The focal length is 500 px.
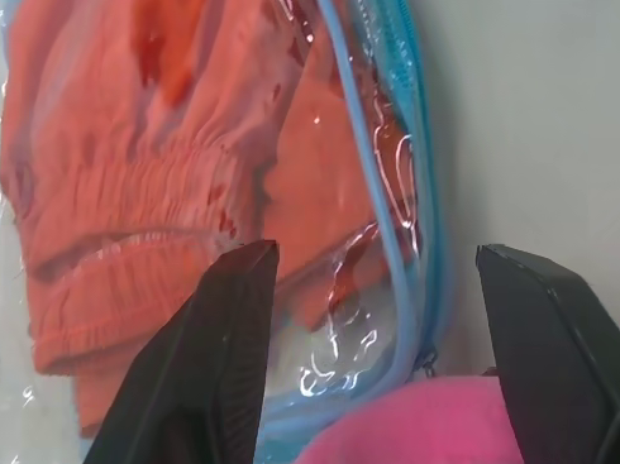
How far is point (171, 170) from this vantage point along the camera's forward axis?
0.539 feet

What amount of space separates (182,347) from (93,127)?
13.5cm

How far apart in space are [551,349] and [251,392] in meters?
0.044

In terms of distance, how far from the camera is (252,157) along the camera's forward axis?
6.18 inches

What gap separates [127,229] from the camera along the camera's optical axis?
0.165 metres

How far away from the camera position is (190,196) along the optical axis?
15.8 cm

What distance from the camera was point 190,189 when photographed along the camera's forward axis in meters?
0.159

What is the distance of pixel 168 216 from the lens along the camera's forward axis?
0.528ft

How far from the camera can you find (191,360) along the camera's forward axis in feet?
0.212

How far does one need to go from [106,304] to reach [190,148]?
0.188ft

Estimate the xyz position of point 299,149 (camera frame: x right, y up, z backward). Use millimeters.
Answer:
(-3, 25, -151)

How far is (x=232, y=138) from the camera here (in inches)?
6.27

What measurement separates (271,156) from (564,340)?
110mm

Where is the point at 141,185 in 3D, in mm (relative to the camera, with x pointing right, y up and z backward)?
(-55, 15, -167)

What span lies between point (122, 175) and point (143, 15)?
0.058 metres

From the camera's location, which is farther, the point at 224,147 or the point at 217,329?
the point at 224,147

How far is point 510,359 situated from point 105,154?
14.6 cm

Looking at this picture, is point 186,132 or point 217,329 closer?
point 217,329

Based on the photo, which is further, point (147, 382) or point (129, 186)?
point (129, 186)

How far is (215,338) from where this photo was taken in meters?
0.068

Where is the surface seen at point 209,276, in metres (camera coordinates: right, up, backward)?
(-0.016, -0.007, -0.081)
